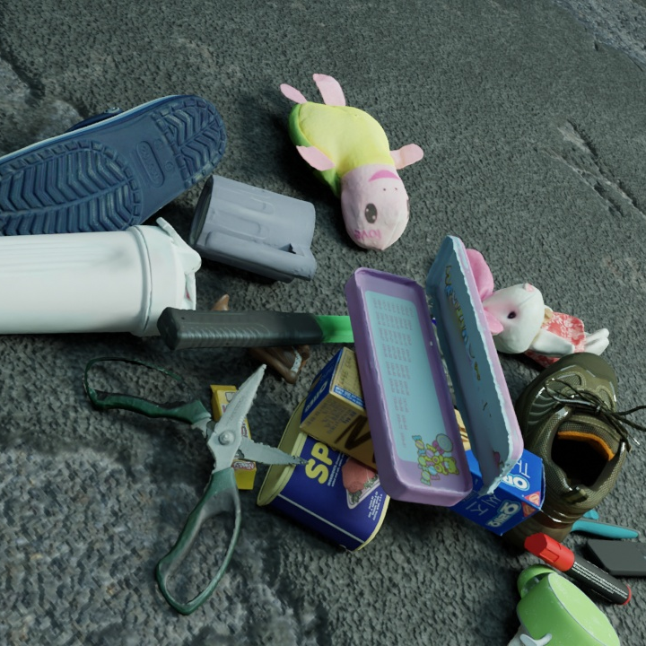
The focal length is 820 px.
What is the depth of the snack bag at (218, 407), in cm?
69.6
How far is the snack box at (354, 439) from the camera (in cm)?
68.4
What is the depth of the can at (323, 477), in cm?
69.9
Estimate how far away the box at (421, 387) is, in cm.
63.8
